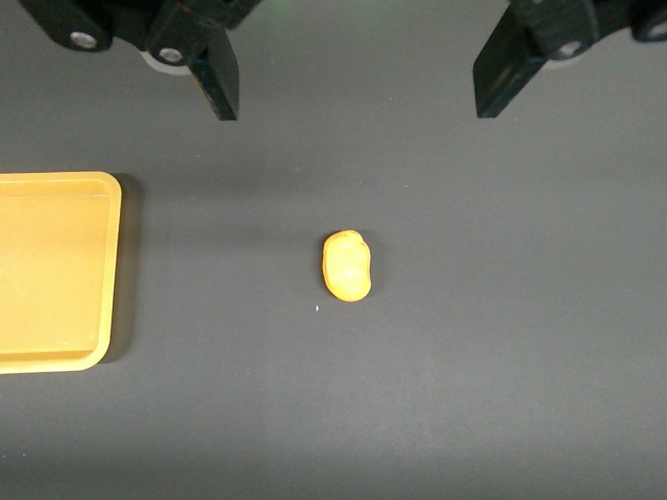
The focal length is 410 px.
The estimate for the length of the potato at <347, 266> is 9.5 centimeters.
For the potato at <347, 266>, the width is 6.3 centimeters.
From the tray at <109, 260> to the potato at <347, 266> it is 31.0 centimeters.
